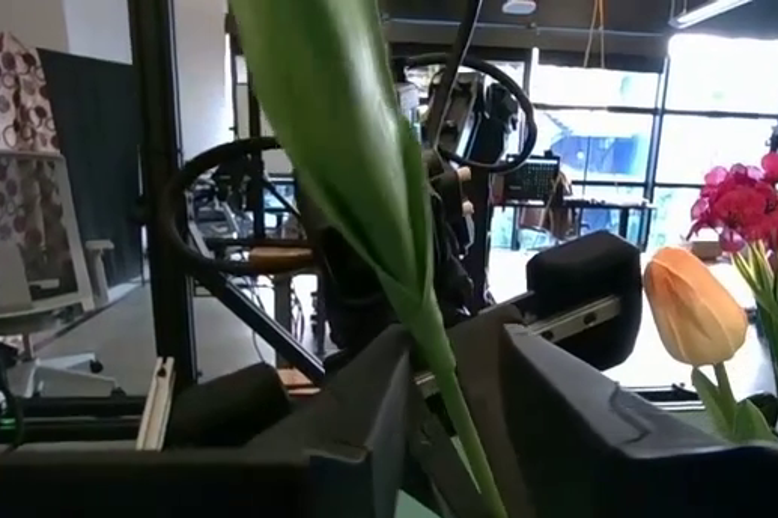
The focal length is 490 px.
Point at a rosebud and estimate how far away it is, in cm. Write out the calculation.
Pixel: (697, 310)
Edges: (649, 265), (729, 357)
Span in pixels = sqrt((729 - 649)**2 + (357 - 265)**2) = 122 px
Actual span ~ 4.3 cm
Depth = focal length * actual span / span in pixels = 490 * 4.3 / 122 = 17.3 cm
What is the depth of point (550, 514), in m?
0.082
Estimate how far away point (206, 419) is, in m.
0.158
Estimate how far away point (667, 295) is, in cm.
18.1
